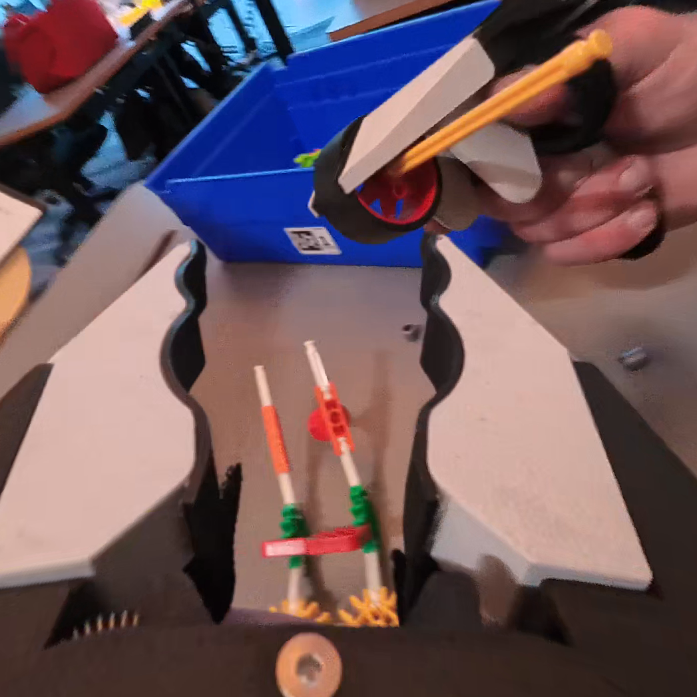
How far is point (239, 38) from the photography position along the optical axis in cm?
345.3

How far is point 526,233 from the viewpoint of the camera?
0.796 ft

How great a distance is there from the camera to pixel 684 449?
0.252 metres

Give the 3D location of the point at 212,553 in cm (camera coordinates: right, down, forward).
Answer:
(-7.3, 10.5, 28.6)

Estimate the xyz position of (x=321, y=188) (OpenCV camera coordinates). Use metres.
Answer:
(-0.010, -0.056, 0.179)

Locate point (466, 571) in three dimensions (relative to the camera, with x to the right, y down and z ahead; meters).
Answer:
(0.014, 0.028, 0.072)

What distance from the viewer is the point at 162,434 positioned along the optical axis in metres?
0.078

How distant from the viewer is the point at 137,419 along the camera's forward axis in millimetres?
79

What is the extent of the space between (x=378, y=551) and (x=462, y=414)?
0.684ft

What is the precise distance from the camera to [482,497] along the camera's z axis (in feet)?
0.237

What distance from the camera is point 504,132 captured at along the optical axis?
0.615 ft

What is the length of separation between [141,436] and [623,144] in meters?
0.222

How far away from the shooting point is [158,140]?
10.009 feet

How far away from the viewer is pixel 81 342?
0.093 metres
